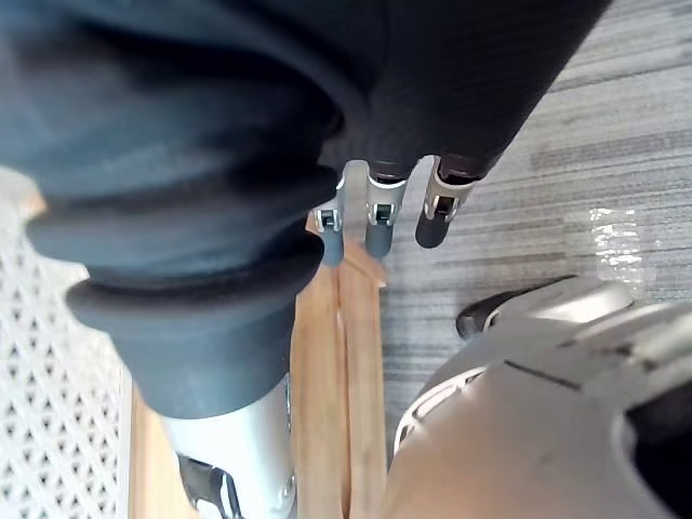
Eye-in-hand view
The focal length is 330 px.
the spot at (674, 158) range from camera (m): 0.48
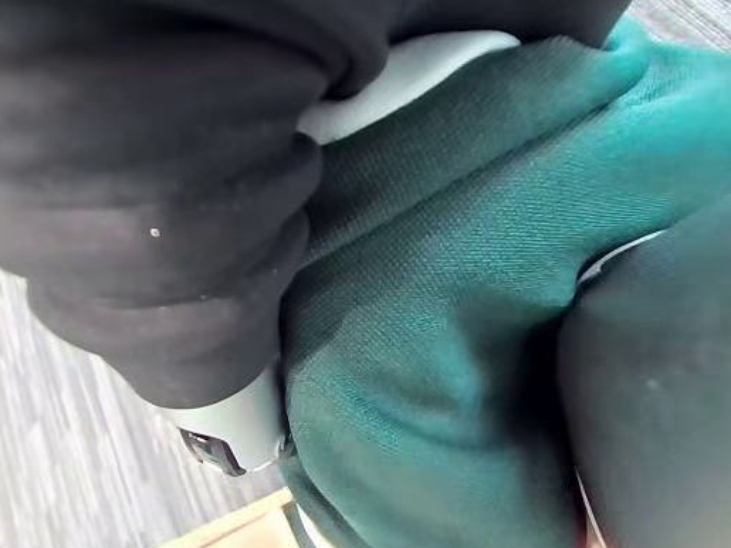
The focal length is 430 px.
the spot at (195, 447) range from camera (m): 0.08
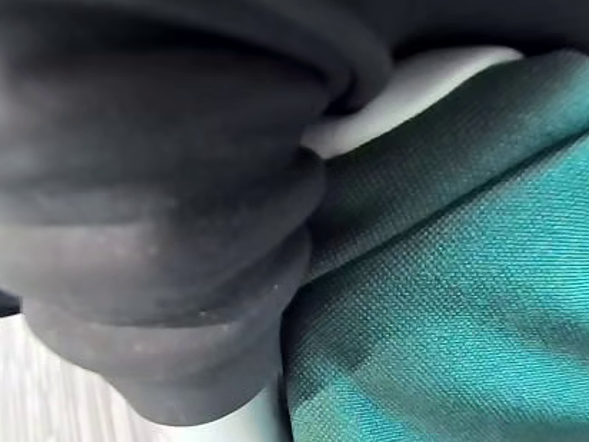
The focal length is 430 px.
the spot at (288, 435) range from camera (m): 0.08
